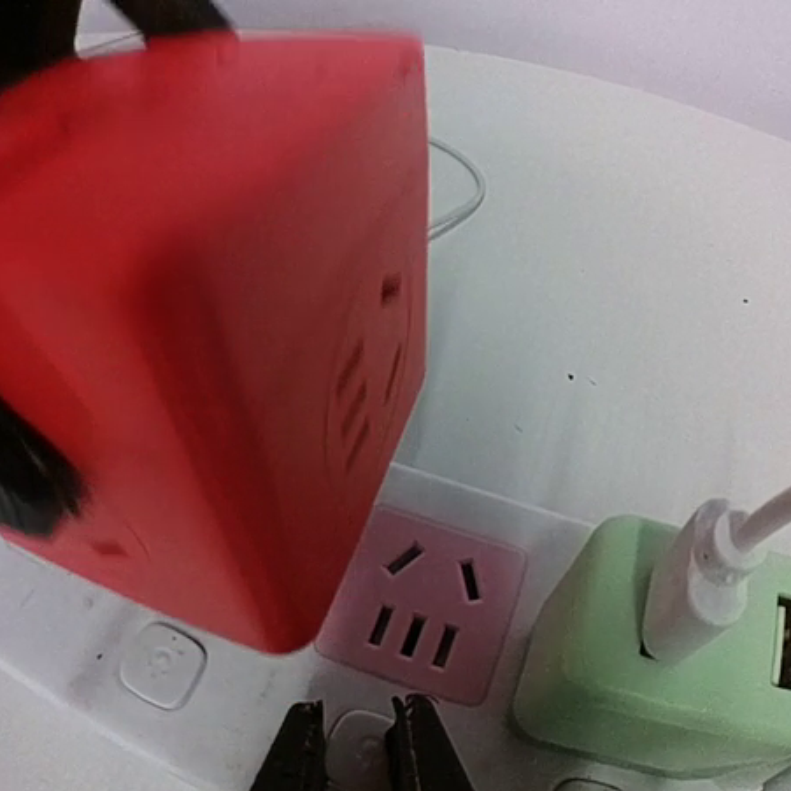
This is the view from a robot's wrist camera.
If an ultrasonic sensor beside the lens pinged both, which echo would return last: the pink outlet @ [428, 595] or the red cube-shaped plug @ [104, 263]?
the pink outlet
From the viewpoint of someone facing the lens, which side is the pink outlet @ [428, 595] on when compared to the red cube-shaped plug @ [104, 263], right or left?
left
The gripper is over the pink outlet @ [428, 595] and must go to the red cube-shaped plug @ [104, 263]. Which way across the image should it move, right or left?
left
If the pink outlet @ [428, 595] and the red cube-shaped plug @ [104, 263] were lined up directly in front of the lens without changing how far each is from it, which would be at least partly hidden, the red cube-shaped plug @ [104, 263] or the pink outlet @ [428, 595]?
the pink outlet
